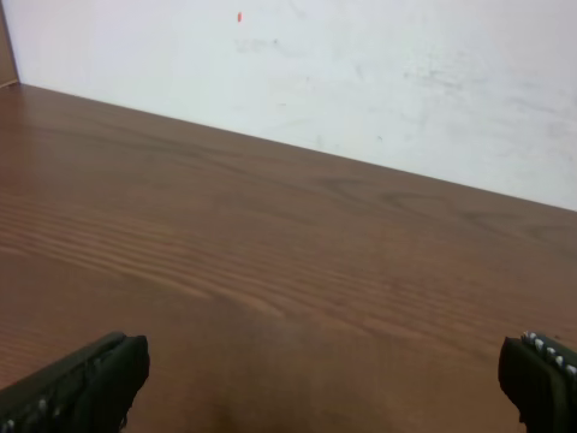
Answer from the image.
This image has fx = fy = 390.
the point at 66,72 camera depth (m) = 0.621
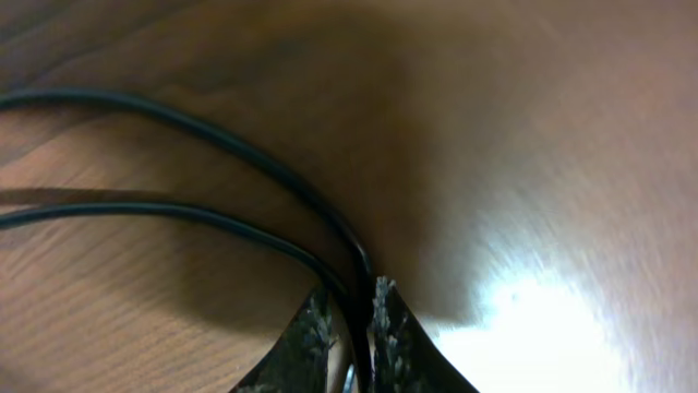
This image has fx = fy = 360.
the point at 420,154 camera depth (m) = 0.089
